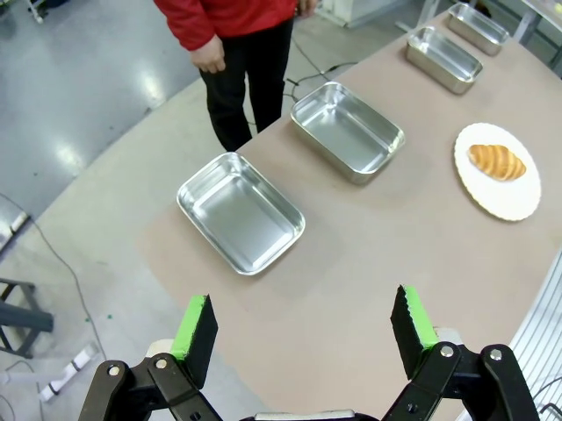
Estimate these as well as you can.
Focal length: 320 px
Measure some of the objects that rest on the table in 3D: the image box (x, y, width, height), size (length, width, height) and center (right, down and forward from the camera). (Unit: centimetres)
1. rectangular metal tray: [177, 153, 128, 122]; [18.0, 13.2, 4.6]; [-6.6, 0.3, 50.1] cm
2. rectangular metal tray: [292, 82, 113, 102]; [18.5, 14.5, 5.5]; [11.3, -13.8, 55.0] cm

